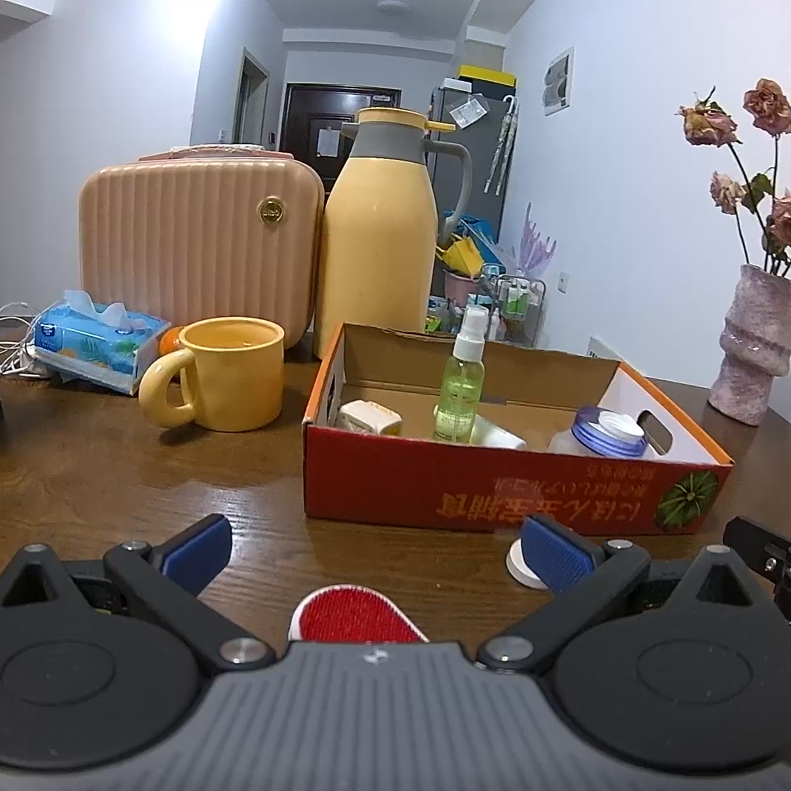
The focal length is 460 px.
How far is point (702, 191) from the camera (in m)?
0.886
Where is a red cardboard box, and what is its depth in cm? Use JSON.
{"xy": [502, 493], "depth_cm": 28.1}
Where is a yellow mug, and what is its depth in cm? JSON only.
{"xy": [225, 381], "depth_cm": 35.9}
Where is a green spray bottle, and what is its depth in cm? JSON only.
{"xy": [462, 384], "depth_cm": 34.7}
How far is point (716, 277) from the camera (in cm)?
87.0
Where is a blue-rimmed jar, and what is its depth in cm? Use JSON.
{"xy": [611, 432], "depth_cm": 32.4}
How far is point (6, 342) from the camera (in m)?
0.496
